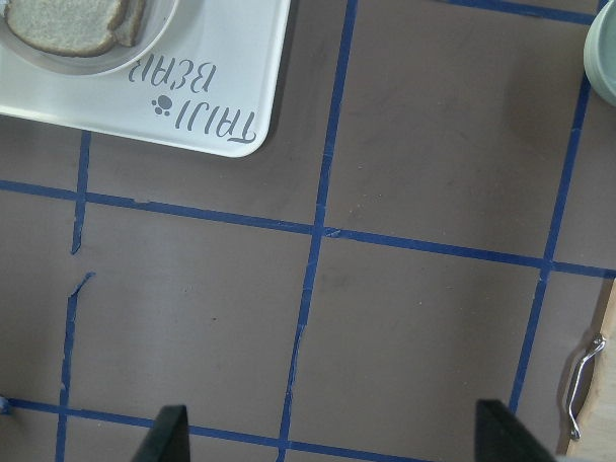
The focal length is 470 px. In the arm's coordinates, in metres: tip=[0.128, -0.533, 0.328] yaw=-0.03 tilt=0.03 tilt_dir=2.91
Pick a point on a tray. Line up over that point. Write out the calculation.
Tray: pixel (198, 93)
Spot straight below the gripper: (316, 271)
Gap right in the image: about -0.114 m
Gap up in the image: about 0.181 m
Image right, in the arm's axes = (cos(yaw), sin(yaw)) = (cos(-0.03), sin(-0.03)) = (1.000, -0.030)
Image up, in the arm's axes = (-sin(yaw), cos(yaw)) = (0.030, 1.000)
Move = gap right * image right + gap up * image up = -0.114 * (1.000, -0.030) + 0.181 * (0.030, 1.000) = (-0.109, 0.184) m
New position = tip + move = (0.128, -0.533) + (-0.109, 0.184) = (0.019, -0.349) m
Distance to move = sqrt((-0.109)^2 + 0.184^2) = 0.214 m
Lined up to begin with (within 0.02 m)? 0.214 >= 0.02, so no
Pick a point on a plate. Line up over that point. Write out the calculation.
Plate: pixel (120, 61)
Spot straight below the gripper: (316, 271)
Gap right in the image: about -0.190 m
Gap up in the image: about 0.213 m
Image right, in the arm's axes = (cos(yaw), sin(yaw)) = (cos(-0.03), sin(-0.03)) = (1.000, -0.030)
Image up, in the arm's axes = (-sin(yaw), cos(yaw)) = (0.030, 1.000)
Move = gap right * image right + gap up * image up = -0.190 * (1.000, -0.030) + 0.213 * (0.030, 1.000) = (-0.184, 0.219) m
New position = tip + move = (0.128, -0.533) + (-0.184, 0.219) = (-0.056, -0.314) m
Distance to move = sqrt((-0.184)^2 + 0.219^2) = 0.286 m
Lined up to begin with (within 0.02 m)? 0.286 >= 0.02, so no
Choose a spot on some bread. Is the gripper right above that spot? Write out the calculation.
Bread: pixel (63, 27)
Spot straight below the gripper: (316, 271)
Gap right in the image: about -0.227 m
Gap up in the image: about 0.232 m
Image right, in the arm's axes = (cos(yaw), sin(yaw)) = (cos(-0.03), sin(-0.03)) = (1.000, -0.030)
Image up, in the arm's axes = (-sin(yaw), cos(yaw)) = (0.030, 1.000)
Move = gap right * image right + gap up * image up = -0.227 * (1.000, -0.030) + 0.232 * (0.030, 1.000) = (-0.220, 0.239) m
New position = tip + move = (0.128, -0.533) + (-0.220, 0.239) = (-0.092, -0.294) m
Distance to move = sqrt((-0.220)^2 + 0.239^2) = 0.325 m
Lined up (within 0.02 m)? 0.325 >= 0.02, so no
